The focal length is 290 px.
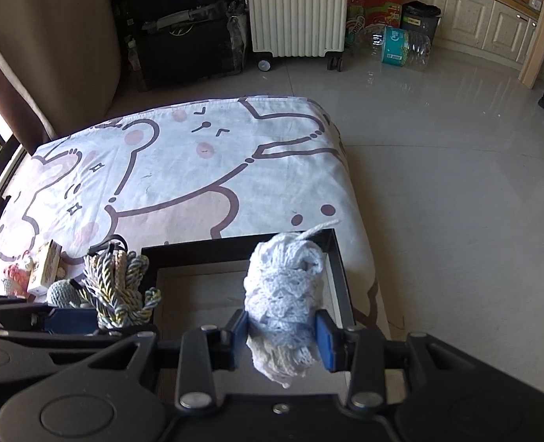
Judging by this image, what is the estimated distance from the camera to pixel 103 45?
813 mm

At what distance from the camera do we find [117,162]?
486 mm

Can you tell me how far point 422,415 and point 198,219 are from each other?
1.213 ft

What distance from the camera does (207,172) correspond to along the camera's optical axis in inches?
17.38

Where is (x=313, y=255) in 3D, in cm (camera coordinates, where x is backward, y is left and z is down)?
(-14.3, -2.0, 1.7)

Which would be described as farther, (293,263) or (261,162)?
(261,162)

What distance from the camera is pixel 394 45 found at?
0.968m

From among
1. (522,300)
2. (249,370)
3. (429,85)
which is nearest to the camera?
(249,370)

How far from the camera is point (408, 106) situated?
33.92 inches

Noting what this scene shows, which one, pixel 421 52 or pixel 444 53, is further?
pixel 444 53

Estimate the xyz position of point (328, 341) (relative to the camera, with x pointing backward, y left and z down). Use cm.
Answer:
(-10.1, -2.1, 4.5)

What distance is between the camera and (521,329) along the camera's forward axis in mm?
402

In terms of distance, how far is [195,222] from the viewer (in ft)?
1.259

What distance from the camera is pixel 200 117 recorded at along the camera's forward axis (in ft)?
1.760

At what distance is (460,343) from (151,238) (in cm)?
54.1

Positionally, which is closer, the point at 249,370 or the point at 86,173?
the point at 249,370

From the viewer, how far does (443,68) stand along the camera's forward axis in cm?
110.3

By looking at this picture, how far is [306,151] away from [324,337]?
39.0cm

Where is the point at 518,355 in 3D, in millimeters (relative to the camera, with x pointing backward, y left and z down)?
(-373, -486, 254)

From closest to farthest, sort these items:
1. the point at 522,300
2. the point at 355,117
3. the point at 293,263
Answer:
1. the point at 293,263
2. the point at 522,300
3. the point at 355,117

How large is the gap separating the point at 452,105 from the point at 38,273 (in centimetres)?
126.2

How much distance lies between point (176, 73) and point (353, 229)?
36.83 inches

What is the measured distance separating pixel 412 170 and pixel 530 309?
44.7cm
